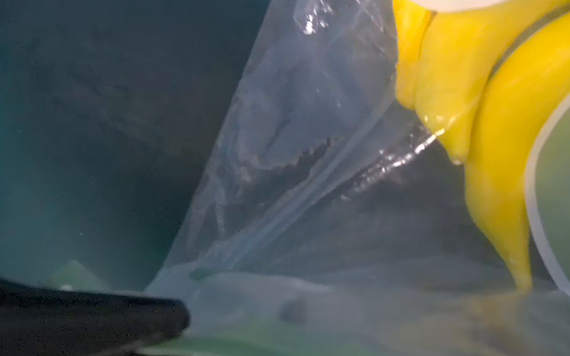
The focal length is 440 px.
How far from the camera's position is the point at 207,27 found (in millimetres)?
238

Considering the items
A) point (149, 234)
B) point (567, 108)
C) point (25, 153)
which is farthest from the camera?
point (25, 153)

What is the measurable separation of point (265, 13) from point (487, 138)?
5.34 inches

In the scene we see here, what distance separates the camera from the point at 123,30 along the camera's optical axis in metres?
0.262

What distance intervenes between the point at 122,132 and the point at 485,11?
191 millimetres

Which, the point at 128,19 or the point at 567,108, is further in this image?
the point at 128,19

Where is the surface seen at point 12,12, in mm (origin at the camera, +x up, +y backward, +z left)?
(100, -302, 167)

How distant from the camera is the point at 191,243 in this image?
0.217m

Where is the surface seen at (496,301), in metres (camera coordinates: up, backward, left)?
(-0.039, -0.148, -0.073)

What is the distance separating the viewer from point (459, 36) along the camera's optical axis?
13.1 cm

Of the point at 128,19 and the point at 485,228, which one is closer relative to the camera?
the point at 485,228

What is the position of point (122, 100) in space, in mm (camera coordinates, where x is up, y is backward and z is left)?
(40, -251, 84)

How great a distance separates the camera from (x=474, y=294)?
15.5 centimetres

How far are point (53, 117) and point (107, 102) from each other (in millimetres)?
34

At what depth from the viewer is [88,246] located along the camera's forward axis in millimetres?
242

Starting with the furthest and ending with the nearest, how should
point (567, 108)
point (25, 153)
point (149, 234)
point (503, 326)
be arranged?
point (25, 153)
point (149, 234)
point (503, 326)
point (567, 108)

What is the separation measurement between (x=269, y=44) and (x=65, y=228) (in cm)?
13.1

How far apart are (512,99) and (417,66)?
0.036 metres

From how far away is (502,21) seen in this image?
0.124m

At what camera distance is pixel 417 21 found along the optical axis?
0.457 feet

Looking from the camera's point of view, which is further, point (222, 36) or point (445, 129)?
point (222, 36)

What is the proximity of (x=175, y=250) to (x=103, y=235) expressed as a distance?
0.041m

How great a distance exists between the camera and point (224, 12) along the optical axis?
23.5 cm
